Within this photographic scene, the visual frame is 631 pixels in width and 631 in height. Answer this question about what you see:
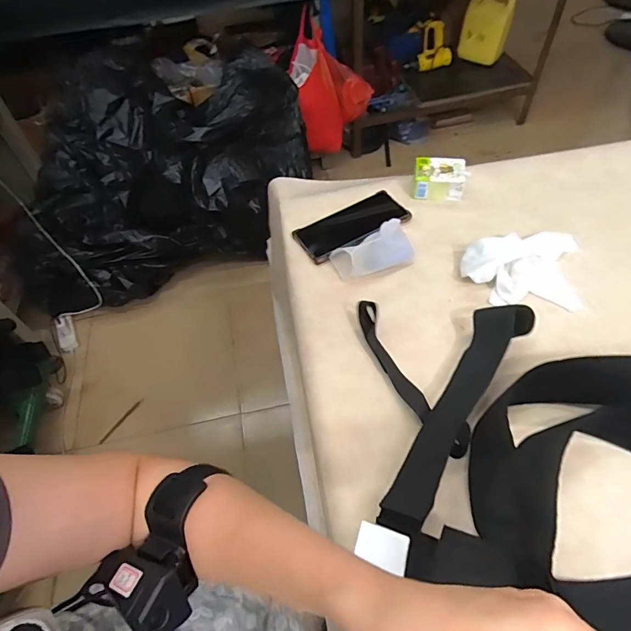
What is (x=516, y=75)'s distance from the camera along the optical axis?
187.6cm

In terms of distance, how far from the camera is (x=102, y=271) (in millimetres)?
1404

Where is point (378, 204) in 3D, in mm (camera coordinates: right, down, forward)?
(97, -171, 659)

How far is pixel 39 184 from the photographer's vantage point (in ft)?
4.68

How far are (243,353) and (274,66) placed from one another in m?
1.00

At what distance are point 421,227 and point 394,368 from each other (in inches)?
9.80

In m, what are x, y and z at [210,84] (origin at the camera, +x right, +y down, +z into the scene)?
(-0.378, -0.837, 1.541)

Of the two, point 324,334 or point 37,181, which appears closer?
point 324,334

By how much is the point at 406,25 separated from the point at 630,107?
1.13 meters

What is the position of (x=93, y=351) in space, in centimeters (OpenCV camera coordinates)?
(-75.2, 12.4, 144.3)

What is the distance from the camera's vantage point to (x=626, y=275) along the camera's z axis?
1.823 feet

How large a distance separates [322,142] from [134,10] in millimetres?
764

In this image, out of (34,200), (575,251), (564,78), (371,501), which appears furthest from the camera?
(564,78)

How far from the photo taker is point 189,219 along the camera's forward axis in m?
1.42

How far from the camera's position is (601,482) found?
402 millimetres

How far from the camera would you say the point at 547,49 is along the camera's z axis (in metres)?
1.80

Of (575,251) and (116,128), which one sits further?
(116,128)

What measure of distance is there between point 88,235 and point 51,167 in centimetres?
32.3

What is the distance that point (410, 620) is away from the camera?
0.571 feet

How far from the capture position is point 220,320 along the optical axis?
156.5cm

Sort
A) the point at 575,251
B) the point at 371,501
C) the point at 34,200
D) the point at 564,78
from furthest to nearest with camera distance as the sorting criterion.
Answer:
the point at 564,78 > the point at 34,200 > the point at 575,251 > the point at 371,501

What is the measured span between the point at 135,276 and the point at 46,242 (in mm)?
276

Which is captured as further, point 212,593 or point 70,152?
point 70,152
